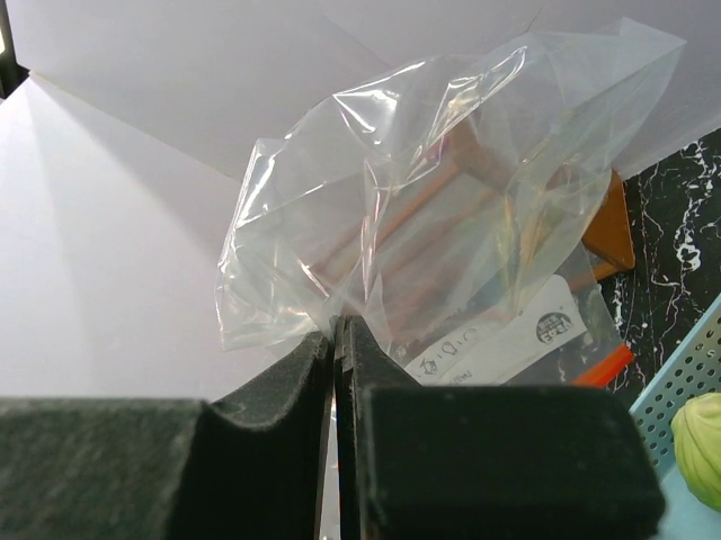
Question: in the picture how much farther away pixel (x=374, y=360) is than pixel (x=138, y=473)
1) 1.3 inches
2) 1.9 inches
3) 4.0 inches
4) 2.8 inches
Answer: 4

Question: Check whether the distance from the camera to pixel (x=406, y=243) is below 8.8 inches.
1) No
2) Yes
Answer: 2

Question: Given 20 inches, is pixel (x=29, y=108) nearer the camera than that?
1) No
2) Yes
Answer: 1

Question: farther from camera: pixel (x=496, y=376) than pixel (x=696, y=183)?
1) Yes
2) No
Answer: 2

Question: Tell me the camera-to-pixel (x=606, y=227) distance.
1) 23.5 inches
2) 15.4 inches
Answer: 1

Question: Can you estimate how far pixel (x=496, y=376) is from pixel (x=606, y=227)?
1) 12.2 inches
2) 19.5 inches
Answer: 2

